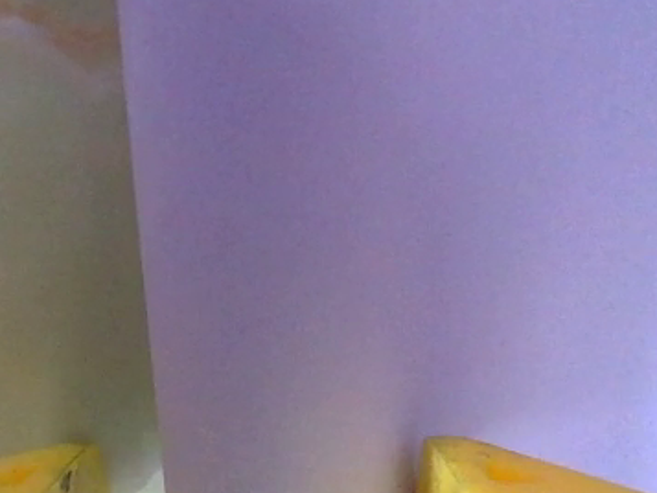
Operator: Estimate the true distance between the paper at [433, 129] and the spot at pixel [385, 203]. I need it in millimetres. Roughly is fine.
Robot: approx. 11 mm
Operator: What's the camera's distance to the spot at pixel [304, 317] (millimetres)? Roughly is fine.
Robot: approx. 91 mm
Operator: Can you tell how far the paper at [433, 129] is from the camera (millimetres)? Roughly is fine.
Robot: approx. 89 mm
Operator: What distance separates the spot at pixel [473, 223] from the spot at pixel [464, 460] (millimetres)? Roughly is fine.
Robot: approx. 29 mm
